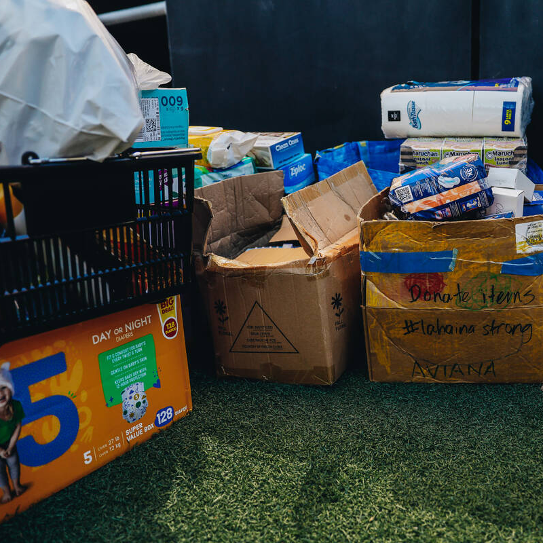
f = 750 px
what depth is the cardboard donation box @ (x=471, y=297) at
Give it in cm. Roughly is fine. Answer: 149 cm
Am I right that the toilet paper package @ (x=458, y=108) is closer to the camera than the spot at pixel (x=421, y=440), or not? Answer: no
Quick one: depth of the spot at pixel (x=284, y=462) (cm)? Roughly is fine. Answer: 134 cm
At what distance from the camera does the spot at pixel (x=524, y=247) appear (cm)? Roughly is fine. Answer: 145 cm
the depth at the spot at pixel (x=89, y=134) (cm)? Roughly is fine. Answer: 111 cm
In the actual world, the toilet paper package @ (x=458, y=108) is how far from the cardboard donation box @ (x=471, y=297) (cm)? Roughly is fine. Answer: 57 cm
